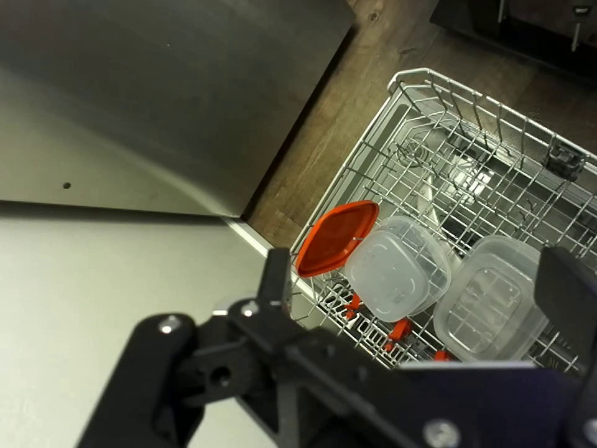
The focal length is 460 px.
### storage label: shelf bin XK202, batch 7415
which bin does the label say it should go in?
bin XK202

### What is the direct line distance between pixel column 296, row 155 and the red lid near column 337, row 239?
around 79 centimetres

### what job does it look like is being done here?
it looks like a dishwasher is being loaded or unloaded.

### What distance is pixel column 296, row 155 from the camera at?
around 153 centimetres

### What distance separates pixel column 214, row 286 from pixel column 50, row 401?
around 53 centimetres

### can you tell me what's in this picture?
it's a view from above of a pulled-out dishwasher rack holding clear plastic containers and a red-orange lid, with dark gripper parts in the foreground and a wood-look floor behind.

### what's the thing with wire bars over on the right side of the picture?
it's a dishwasher rack.

